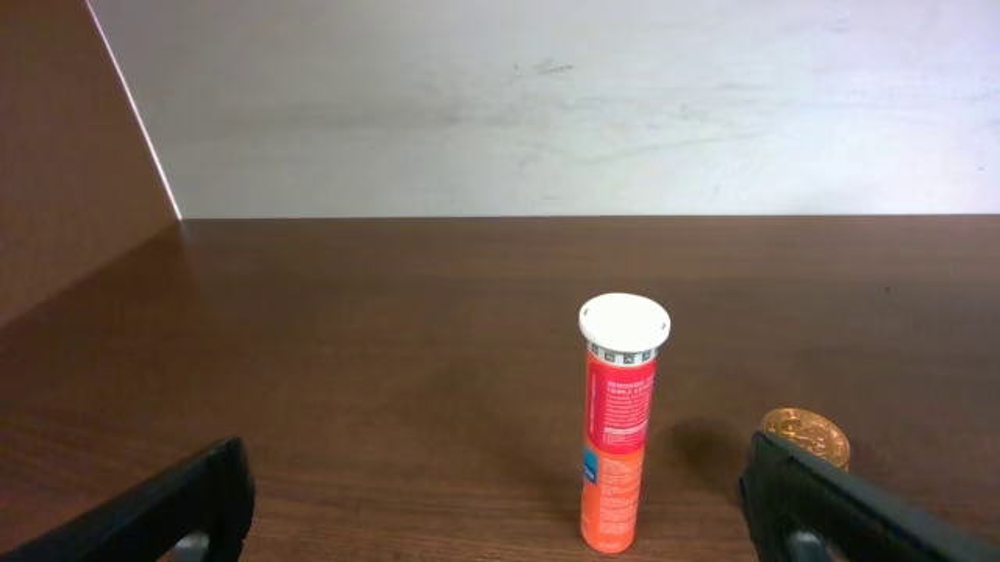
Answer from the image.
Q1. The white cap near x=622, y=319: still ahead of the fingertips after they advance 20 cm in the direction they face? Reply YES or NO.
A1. NO

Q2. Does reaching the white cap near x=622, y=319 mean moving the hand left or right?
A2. right

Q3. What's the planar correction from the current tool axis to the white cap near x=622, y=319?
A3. 4.5 cm to the right, 2.3 cm down

